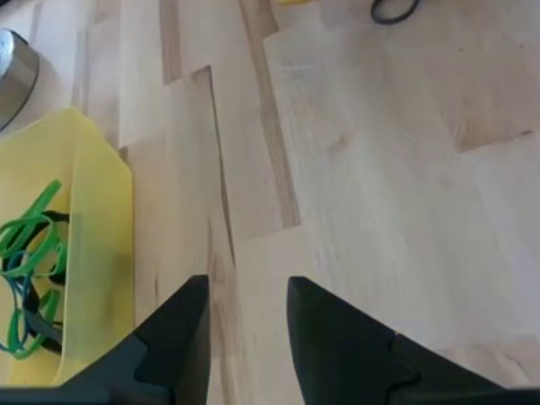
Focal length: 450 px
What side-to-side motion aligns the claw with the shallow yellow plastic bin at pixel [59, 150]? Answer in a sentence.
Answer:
The left-right offset of the shallow yellow plastic bin with respect to the end effector is 12.4 cm to the left.
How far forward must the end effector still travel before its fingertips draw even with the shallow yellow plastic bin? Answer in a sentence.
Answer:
The gripper's remaining advance to be level with the shallow yellow plastic bin is 23.8 cm.
